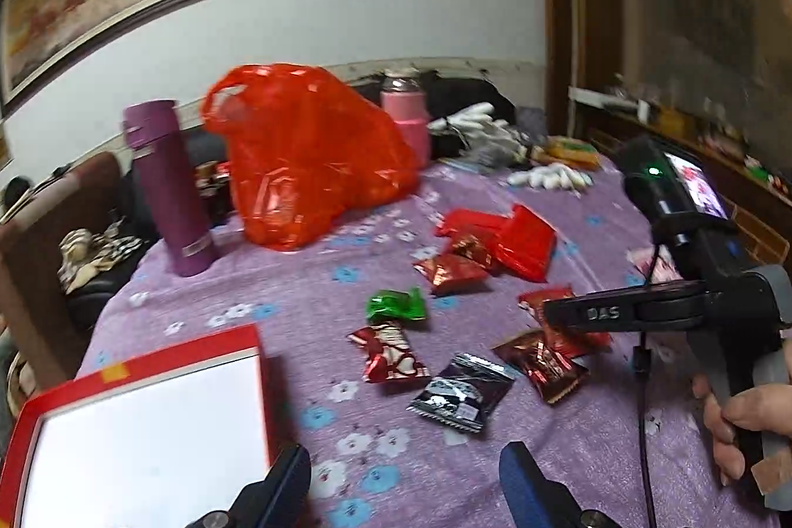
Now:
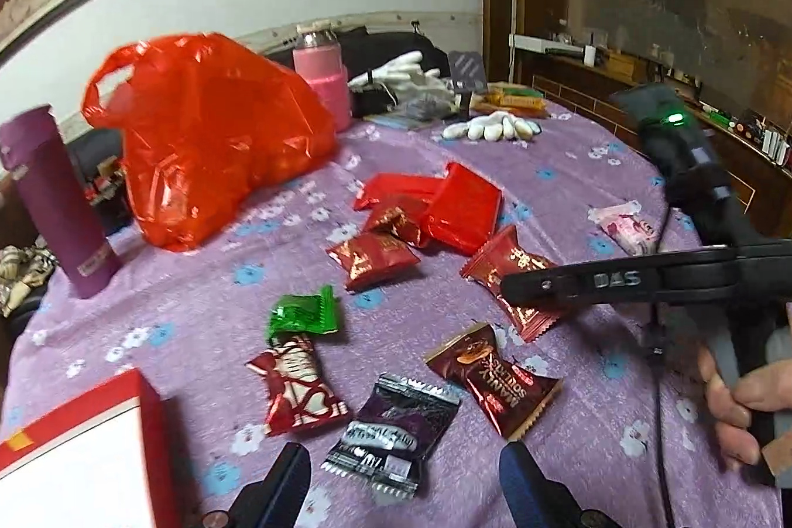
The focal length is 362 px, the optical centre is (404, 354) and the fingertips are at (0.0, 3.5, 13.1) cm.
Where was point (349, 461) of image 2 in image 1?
[430, 406]
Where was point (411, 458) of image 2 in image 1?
[477, 407]
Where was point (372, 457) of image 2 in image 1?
[447, 403]
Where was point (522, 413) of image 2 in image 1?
[561, 386]
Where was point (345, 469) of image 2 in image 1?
[426, 411]
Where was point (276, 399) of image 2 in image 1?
[376, 357]
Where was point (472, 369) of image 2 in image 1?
[526, 352]
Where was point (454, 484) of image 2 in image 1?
[507, 435]
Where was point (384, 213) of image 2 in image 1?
[461, 239]
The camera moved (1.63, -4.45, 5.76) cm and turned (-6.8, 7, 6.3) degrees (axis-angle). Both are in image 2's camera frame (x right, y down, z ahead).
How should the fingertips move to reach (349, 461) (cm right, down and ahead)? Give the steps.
Match in image 1: (430, 406)
Lens distortion: small
Corrected for the turn = (430, 406) rotated by (6.8, -7, -6.3) degrees = (389, 362)
Parallax in y = 362 − 461 = -99 px
Pixels from centre = 362 − 354 = 8 px
Depth = (focal length × move down − pixels from centre × move ahead) / parallax = (362 × (-4.45) − 8 × 5.76) / (-99) = (-1610.9 − 46.08) / (-99) = -1656.98 / (-99) = 16.7 cm
Right of the camera ≈ -2.6 cm
Down from the camera ≈ 5.2 cm
Offset = (right, down, depth) − fingertips = (-2.6, 5.2, 16.7) − (0.0, 3.5, 13.1) = (-2.6, 1.7, 3.6) cm
Between the fingers? no
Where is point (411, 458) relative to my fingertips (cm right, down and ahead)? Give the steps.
Match in image 1: (477, 407)
Lens distortion: small
Corrected for the turn = (477, 407) rotated by (6.8, -7, -6.3) degrees = (434, 357)
Parallax in y = 357 − 458 = -101 px
Pixels from centre = 357 − 354 = 3 px
Depth = (focal length × move down − pixels from centre × move ahead) / parallax = (362 × (-4.45) − 3 × 5.76) / (-101) = (-1610.9 − 17.28) / (-101) = -1628.18 / (-101) = 16.1 cm
Right of the camera = (x − centre x) × depth / focal length = (411 − 404) × 16.1 / 362 = 0.3 cm
Down from the camera = (y − centre y) × depth / focal length = (458 − 354) × 16.1 / 362 = 4.6 cm
Offset = (right, down, depth) − fingertips = (0.3, 4.6, 16.1) − (0.0, 3.5, 13.1) = (0.3, 1.1, 3.0) cm
Between the fingers? no
